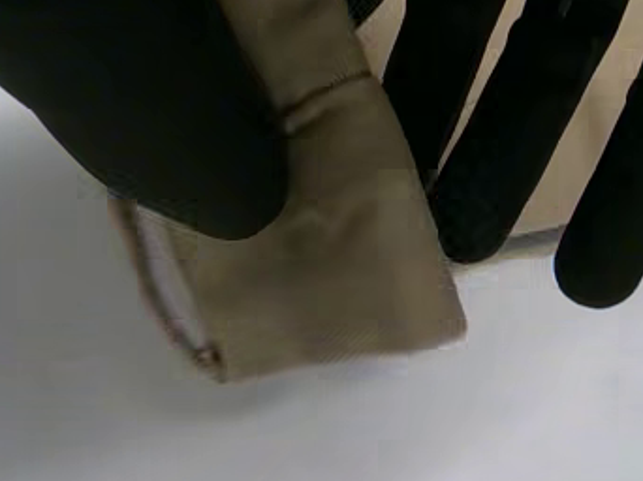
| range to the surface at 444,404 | 23 cm |
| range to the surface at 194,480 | 20 cm |
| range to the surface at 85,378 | 20 cm |
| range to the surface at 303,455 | 21 cm |
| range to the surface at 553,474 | 24 cm |
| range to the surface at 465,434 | 23 cm |
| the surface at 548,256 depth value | 26 cm |
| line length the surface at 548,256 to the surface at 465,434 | 7 cm |
